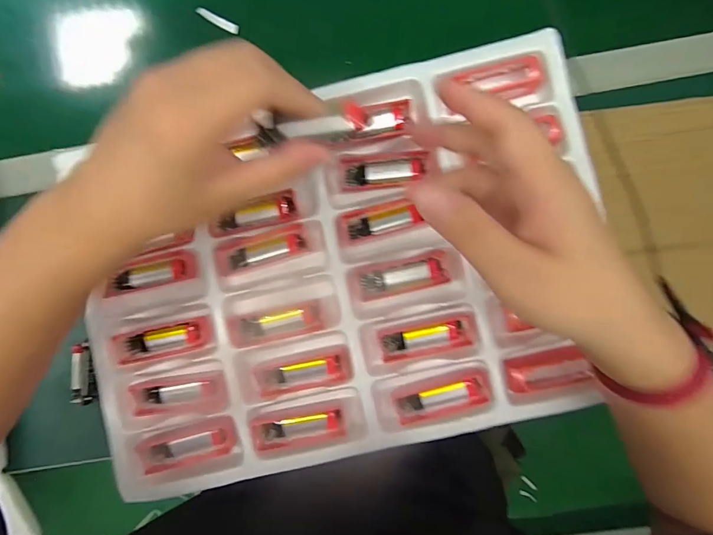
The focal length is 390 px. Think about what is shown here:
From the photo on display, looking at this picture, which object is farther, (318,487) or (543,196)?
(318,487)

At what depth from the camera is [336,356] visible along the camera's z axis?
34.2 cm

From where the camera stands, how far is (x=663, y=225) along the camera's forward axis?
496 millimetres

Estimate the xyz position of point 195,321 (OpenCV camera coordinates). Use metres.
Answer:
(-0.141, 0.047, 0.345)

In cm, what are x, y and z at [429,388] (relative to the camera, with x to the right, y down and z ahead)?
(6.2, 10.3, 33.7)

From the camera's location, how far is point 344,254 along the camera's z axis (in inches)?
13.60

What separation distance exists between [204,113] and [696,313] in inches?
22.05

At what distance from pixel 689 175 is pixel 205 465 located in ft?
1.95

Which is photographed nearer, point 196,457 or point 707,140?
point 196,457

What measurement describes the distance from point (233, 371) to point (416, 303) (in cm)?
17.0

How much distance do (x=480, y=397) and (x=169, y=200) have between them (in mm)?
280

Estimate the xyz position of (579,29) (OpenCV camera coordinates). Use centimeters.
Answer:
(37.0, -39.3, 65.2)

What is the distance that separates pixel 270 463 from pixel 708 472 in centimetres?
33.1

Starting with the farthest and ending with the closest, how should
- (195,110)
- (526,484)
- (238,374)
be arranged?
(526,484) > (238,374) > (195,110)

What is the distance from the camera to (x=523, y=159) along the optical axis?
0.19 meters

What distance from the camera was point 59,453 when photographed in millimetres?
459

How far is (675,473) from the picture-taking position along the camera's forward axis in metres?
0.29

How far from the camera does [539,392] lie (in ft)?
1.09

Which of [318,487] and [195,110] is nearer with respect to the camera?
[195,110]

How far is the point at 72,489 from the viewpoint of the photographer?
486 millimetres

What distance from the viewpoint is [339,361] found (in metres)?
0.34

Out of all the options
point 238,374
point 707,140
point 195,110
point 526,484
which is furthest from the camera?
point 526,484

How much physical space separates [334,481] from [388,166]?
294 mm
